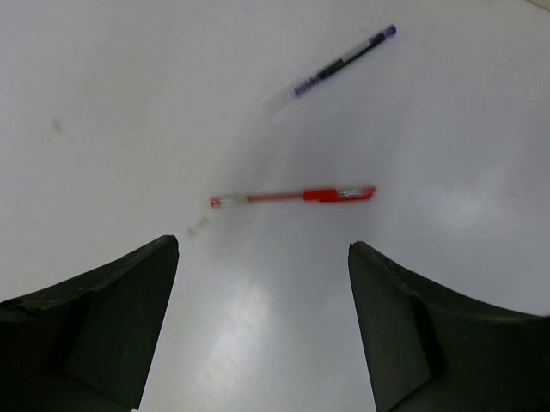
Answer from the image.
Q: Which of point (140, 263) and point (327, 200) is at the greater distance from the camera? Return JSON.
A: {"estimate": "point (327, 200)"}
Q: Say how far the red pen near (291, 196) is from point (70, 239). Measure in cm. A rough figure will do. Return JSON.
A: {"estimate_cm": 21}
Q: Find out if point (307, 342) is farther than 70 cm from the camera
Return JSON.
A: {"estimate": false}
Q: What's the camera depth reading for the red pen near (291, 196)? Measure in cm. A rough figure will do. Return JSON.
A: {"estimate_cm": 31}
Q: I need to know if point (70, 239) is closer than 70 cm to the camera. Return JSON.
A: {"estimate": true}
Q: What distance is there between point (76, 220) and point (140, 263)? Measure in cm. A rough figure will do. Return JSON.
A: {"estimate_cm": 25}
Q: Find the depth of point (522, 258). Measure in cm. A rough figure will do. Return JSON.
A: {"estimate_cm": 30}
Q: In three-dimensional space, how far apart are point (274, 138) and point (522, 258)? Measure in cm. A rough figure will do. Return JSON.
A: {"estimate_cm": 25}
